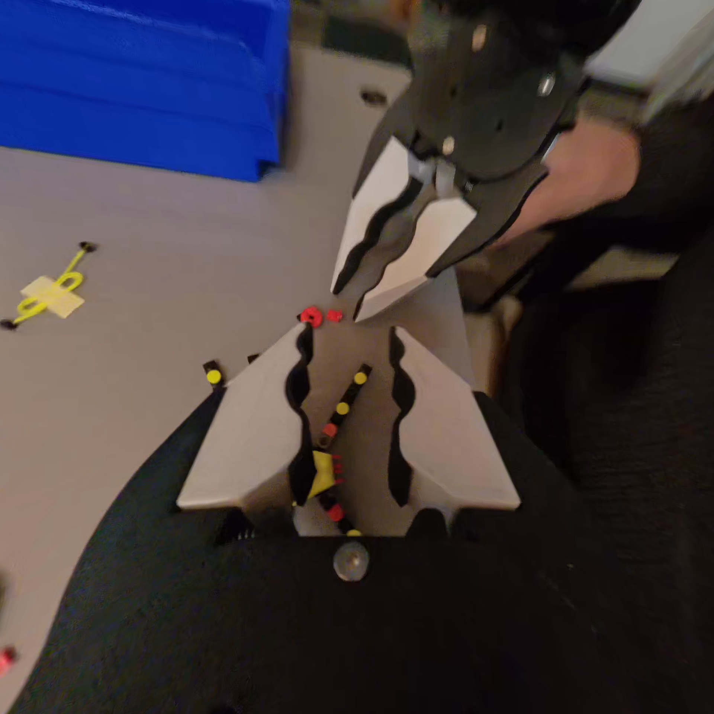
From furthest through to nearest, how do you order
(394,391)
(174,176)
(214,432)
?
(174,176) → (394,391) → (214,432)

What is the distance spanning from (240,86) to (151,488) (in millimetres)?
243

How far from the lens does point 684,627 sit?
0.451 feet

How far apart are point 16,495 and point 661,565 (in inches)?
12.96

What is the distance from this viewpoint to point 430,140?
0.511 ft

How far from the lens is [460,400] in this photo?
0.090 meters

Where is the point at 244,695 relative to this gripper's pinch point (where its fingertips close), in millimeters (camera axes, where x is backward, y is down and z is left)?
(115, 57, 14)

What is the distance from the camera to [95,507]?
0.161 metres

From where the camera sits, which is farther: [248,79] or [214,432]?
[248,79]

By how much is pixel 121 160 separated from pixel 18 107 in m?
0.057

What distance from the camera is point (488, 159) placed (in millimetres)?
142

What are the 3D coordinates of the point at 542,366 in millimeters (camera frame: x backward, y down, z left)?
(-243, 7, -150)

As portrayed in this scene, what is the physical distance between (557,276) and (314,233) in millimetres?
295

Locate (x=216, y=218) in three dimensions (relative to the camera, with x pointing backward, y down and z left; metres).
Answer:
(-0.245, -0.113, 0.115)

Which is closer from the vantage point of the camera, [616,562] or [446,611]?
[446,611]

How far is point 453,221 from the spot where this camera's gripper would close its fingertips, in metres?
0.078

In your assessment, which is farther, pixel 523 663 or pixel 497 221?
pixel 497 221

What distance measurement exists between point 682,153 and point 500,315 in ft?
0.564

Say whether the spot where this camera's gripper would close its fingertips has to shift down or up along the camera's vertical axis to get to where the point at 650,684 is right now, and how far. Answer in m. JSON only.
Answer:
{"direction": "down", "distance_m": 0.064}

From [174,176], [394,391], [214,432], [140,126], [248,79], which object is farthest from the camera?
[174,176]

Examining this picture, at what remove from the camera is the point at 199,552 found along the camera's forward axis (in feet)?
0.179

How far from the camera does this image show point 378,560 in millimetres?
51

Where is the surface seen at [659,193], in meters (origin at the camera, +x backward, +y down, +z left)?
(-0.198, -0.108, -0.200)

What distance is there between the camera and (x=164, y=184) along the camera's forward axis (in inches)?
9.78

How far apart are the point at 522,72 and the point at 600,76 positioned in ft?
9.889

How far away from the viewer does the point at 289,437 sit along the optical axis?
7.7 centimetres

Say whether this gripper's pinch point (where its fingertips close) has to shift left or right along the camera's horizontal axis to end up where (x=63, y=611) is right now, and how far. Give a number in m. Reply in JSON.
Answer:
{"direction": "left", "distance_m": 0.046}
